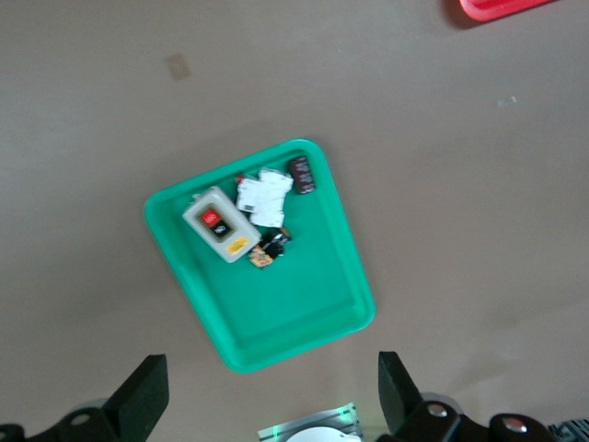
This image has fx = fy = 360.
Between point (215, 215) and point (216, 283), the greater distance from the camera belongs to point (216, 283).
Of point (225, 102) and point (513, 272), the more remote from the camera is point (513, 272).
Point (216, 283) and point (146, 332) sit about fifteen centimetres from each other.
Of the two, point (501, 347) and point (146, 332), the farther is point (501, 347).
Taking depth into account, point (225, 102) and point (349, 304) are thirty-seven centimetres apart.
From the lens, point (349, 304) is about sixty-one centimetres away.
